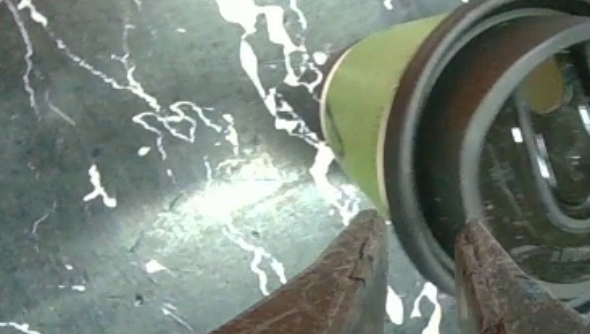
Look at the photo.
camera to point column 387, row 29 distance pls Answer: Its depth is about 27.4 cm.
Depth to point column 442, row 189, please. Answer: Maybe 15.8 cm.
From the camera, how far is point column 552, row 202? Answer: About 16.3 cm.
